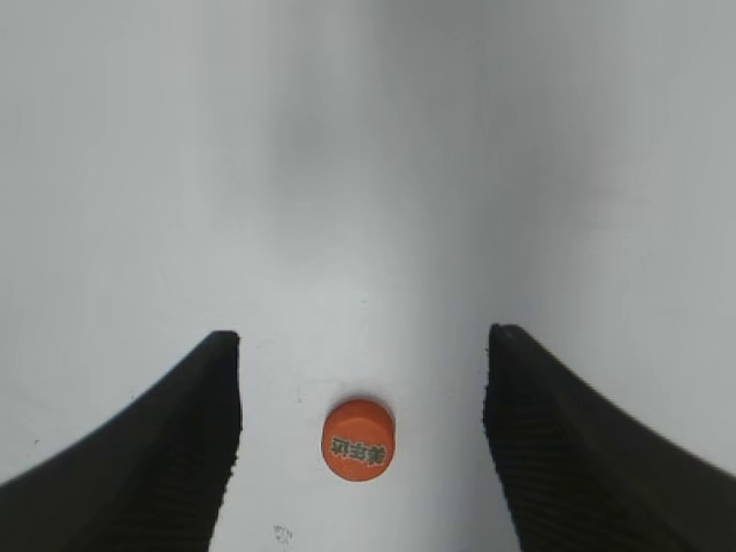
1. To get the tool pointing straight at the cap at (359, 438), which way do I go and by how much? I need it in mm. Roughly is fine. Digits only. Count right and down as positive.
(-1, 80)
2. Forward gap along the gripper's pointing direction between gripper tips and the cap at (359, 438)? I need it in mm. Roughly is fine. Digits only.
68
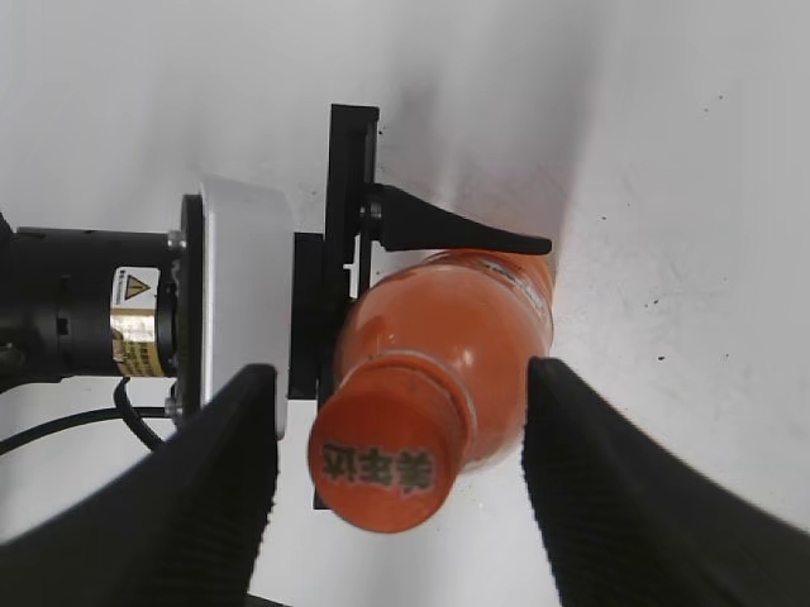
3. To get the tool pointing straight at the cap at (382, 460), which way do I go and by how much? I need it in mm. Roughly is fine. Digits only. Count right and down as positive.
(-4, 2)
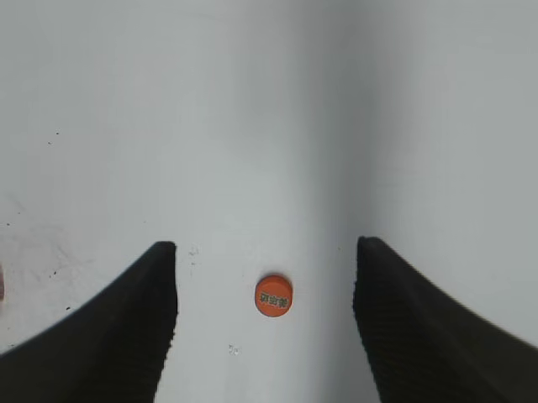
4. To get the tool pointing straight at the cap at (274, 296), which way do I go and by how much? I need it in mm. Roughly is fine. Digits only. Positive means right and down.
(8, 129)
